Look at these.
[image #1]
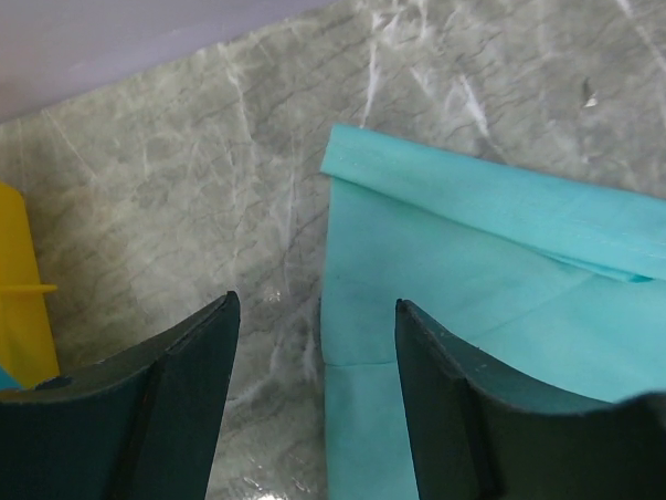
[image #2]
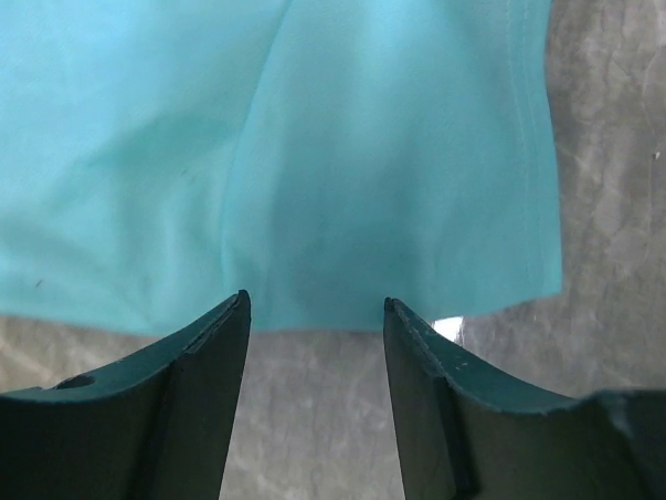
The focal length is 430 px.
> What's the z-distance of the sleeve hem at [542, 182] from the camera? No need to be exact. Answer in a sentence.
I'd say 163mm.
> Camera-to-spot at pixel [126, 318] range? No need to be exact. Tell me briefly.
189mm.
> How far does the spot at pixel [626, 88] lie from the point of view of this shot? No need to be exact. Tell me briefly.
154mm or so.
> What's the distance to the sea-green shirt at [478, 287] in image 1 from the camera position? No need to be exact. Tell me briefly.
204mm or so.
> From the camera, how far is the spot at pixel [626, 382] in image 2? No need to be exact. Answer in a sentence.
It's about 177mm away.
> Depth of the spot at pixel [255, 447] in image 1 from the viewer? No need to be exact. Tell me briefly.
192mm or so.
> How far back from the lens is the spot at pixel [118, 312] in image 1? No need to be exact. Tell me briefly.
Roughly 191mm.
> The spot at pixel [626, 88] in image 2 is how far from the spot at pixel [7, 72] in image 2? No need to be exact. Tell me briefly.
Somewhere around 237mm.
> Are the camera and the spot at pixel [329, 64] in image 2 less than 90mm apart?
nope
